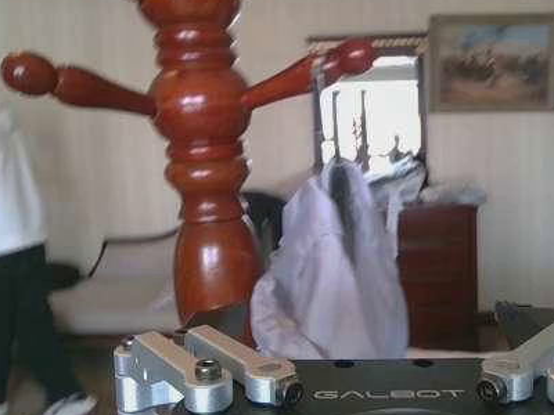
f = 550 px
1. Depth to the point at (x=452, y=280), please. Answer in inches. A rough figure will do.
120 inches
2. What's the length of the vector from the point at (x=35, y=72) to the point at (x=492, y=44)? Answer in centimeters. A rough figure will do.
340 centimeters
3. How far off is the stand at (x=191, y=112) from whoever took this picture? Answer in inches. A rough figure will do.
18 inches
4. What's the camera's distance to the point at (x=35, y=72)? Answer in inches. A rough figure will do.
14 inches
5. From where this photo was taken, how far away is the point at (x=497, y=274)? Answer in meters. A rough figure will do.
3.47 meters
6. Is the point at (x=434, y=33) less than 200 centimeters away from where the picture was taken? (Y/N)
N
